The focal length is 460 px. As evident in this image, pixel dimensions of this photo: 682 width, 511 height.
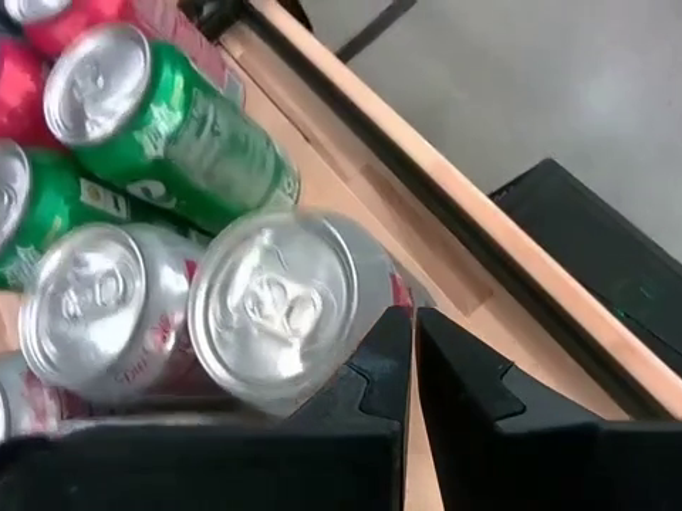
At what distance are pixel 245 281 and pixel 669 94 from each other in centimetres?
143.4

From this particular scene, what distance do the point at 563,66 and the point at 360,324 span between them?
1.455m

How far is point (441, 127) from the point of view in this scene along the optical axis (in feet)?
4.567

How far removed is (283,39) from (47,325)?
0.449m

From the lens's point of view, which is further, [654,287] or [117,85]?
[654,287]

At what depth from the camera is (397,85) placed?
1497 millimetres

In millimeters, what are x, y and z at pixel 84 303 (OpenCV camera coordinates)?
(-86, 16, 161)

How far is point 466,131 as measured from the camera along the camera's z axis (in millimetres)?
1355

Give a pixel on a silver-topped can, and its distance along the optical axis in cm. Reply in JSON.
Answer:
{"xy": [273, 304], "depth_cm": 13.3}

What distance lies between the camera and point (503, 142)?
4.266 ft

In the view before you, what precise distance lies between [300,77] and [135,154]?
1.183 ft

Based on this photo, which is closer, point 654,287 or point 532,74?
point 654,287

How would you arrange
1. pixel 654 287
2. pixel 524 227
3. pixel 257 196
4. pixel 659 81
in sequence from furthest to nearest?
pixel 659 81 → pixel 524 227 → pixel 654 287 → pixel 257 196

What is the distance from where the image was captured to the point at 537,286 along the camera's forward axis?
1.141 feet

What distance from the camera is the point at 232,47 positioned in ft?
1.850

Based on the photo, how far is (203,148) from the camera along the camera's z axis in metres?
0.200

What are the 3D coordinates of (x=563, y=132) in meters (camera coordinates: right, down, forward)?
(0.625, -0.345, 1.240)

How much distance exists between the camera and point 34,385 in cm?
17.0
